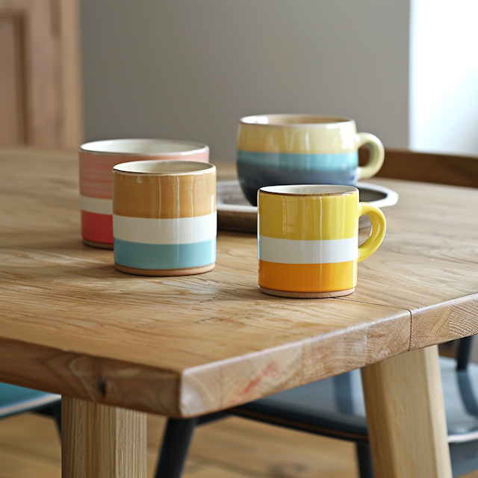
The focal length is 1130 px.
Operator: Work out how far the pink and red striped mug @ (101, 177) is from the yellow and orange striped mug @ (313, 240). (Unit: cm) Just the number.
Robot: 24.4
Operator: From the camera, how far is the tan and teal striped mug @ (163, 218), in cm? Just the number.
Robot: 87.9
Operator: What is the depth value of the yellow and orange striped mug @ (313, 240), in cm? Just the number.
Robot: 83.0
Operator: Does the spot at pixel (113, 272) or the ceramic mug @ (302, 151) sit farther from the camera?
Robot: ceramic mug @ (302, 151)
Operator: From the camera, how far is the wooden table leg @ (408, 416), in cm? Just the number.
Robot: 100.3
